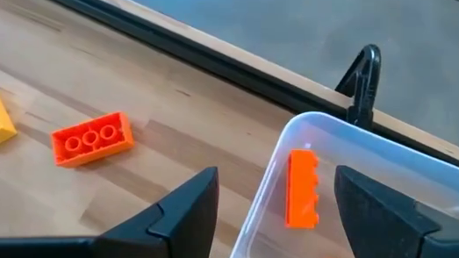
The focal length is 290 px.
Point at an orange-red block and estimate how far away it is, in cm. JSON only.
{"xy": [98, 138], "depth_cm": 25.7}
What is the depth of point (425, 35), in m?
1.29
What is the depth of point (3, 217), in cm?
25.4
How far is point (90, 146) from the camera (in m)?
0.26
